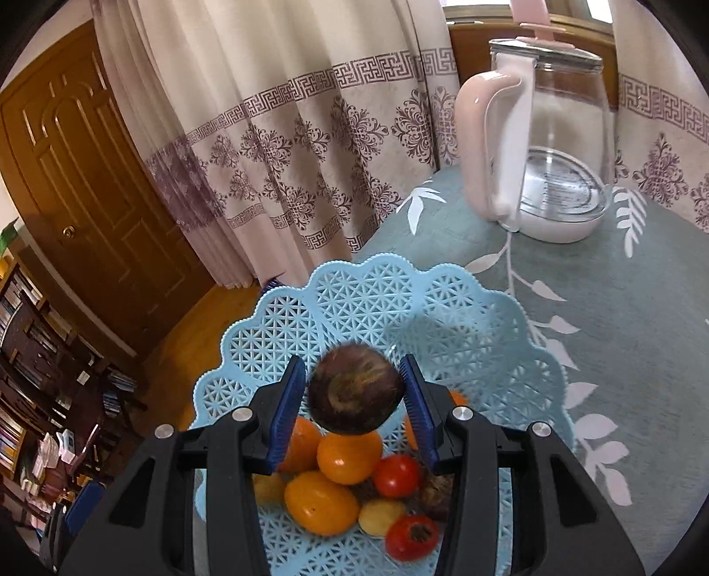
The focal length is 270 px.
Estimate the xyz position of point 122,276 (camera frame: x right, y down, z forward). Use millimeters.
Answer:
(-1332, -91, 1171)

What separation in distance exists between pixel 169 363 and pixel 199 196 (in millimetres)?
990

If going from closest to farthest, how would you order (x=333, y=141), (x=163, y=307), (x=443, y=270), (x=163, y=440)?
(x=163, y=440), (x=443, y=270), (x=333, y=141), (x=163, y=307)

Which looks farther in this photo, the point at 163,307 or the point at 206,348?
the point at 163,307

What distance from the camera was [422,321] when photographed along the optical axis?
17.3cm

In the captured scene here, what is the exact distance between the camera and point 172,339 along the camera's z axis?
146.2 centimetres

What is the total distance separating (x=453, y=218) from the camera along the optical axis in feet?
0.883

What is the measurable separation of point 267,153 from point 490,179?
0.548m

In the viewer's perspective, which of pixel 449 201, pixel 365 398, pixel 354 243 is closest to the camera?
pixel 365 398

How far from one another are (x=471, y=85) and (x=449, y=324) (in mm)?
165

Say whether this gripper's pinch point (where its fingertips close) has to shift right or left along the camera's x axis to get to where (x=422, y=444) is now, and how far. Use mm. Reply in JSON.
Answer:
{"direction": "right", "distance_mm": 21}

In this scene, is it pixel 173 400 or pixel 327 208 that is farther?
pixel 173 400

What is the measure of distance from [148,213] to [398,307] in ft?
5.307

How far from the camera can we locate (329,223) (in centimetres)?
73.8

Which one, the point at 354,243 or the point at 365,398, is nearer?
the point at 365,398

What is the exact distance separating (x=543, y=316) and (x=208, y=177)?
1.083 m

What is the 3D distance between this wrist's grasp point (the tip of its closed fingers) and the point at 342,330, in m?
0.062

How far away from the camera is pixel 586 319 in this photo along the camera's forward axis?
0.511 feet

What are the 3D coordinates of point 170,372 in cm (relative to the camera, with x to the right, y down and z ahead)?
(-105.2, 46.7, 128.2)

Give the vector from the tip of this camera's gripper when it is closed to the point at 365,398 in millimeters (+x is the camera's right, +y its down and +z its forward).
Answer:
(4, 4, -30)

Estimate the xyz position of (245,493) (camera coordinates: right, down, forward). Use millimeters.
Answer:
(-25, 47, 47)

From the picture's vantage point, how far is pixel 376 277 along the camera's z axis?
0.578 feet

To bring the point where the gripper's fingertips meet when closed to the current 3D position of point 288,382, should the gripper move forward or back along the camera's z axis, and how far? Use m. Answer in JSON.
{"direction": "back", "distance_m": 0.031}

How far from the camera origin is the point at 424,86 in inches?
13.45

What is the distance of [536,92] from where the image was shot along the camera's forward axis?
131mm

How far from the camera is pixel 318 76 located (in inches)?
15.84

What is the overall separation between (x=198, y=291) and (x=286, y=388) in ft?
5.860
